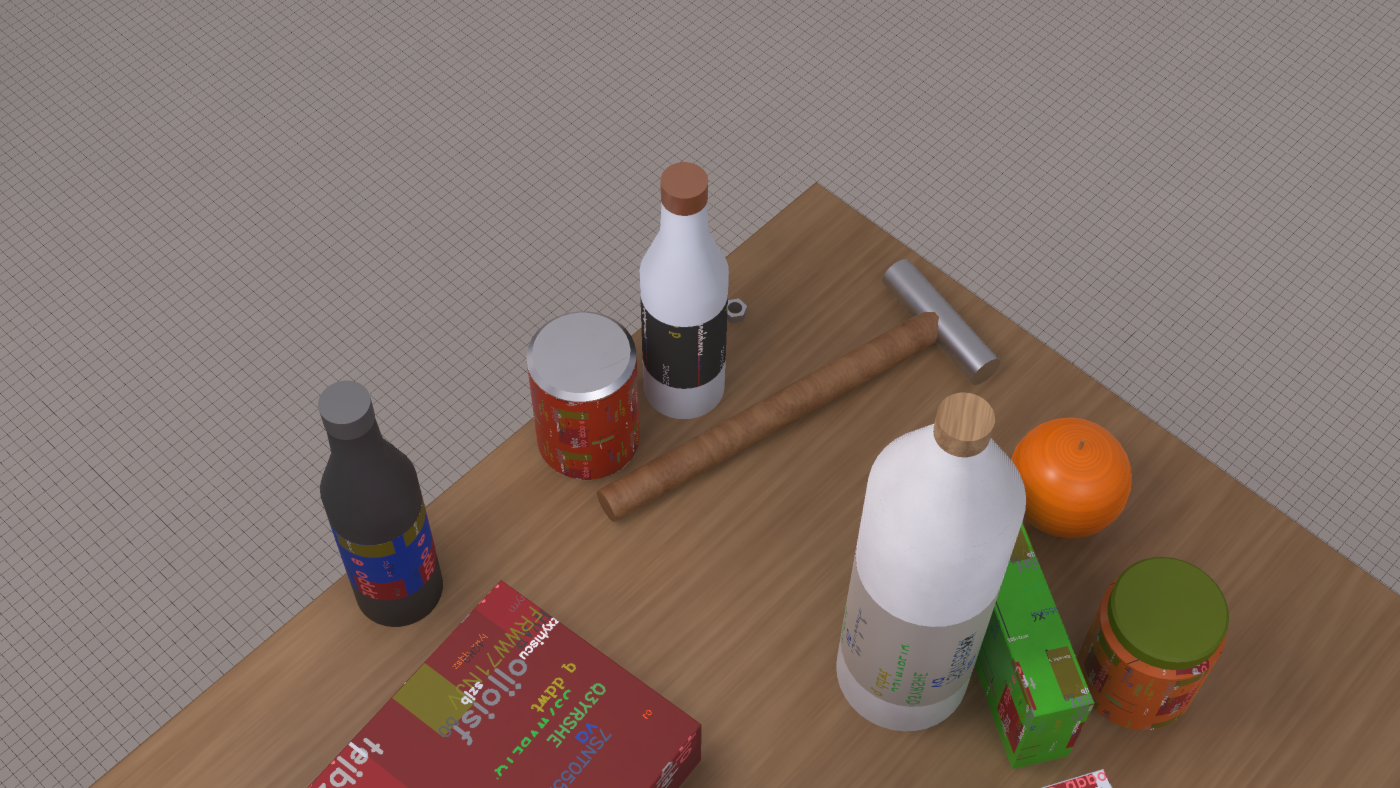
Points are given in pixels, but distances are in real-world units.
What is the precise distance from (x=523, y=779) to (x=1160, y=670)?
394 millimetres

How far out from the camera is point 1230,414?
2182 millimetres

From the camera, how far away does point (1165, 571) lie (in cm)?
107.8

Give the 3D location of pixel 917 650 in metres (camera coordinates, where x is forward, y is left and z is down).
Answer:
(1.028, -0.129, 0.153)

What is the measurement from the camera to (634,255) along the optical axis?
7.594 ft

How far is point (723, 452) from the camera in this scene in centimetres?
122.4

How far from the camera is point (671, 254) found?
44.30 inches

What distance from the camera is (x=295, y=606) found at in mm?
2023

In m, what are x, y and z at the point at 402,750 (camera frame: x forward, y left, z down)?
(1.056, 0.182, 0.218)

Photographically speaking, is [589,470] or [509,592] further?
[589,470]

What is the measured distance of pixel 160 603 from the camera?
6.638ft

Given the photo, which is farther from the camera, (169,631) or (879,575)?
(169,631)

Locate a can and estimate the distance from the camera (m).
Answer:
(584, 394), 1.142 m

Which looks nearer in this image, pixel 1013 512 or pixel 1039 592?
pixel 1013 512

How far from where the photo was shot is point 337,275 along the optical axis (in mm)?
2292

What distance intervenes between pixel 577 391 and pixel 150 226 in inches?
54.39

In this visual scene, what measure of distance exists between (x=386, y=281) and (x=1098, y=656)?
140.2 cm

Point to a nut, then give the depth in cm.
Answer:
[738,306], 131.4 cm

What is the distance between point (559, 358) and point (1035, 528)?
355 mm
